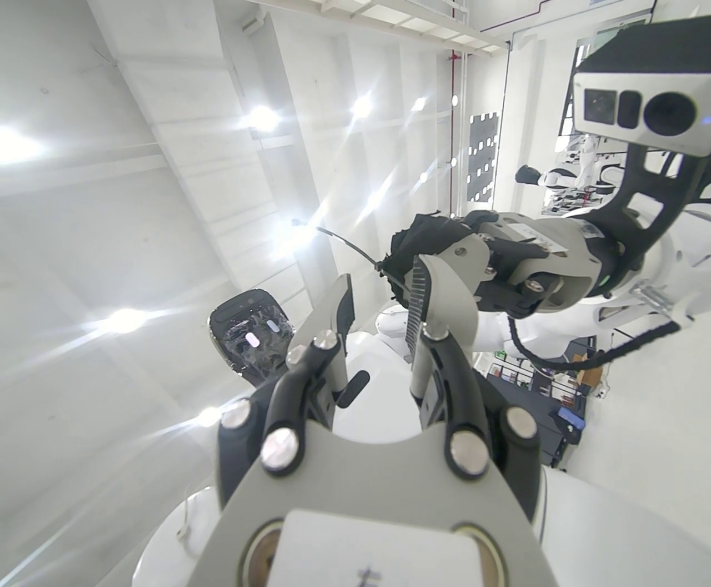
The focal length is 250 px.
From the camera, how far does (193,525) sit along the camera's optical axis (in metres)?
0.306

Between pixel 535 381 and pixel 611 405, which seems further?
pixel 535 381

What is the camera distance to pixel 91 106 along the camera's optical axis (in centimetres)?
306.8

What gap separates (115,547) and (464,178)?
416.40 inches

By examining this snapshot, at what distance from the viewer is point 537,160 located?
6.183m

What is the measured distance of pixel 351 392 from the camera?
0.385 m

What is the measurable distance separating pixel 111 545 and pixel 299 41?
339.23 inches

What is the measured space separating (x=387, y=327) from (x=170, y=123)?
4733 millimetres

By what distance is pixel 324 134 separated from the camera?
4929 mm

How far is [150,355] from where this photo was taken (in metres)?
3.845

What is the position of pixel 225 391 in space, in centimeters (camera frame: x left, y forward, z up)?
(287.9, 468.6, -221.9)

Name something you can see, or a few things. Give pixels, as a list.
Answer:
- thin black plastic zip tie [351,245]

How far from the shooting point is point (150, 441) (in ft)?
12.837

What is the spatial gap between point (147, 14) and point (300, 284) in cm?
444.7

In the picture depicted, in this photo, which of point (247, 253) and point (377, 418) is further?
point (247, 253)

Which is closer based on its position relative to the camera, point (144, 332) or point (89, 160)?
point (89, 160)

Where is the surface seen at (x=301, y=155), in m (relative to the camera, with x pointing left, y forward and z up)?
(1.472, 4.801, 2.311)

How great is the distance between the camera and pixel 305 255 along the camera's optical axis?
5.574m
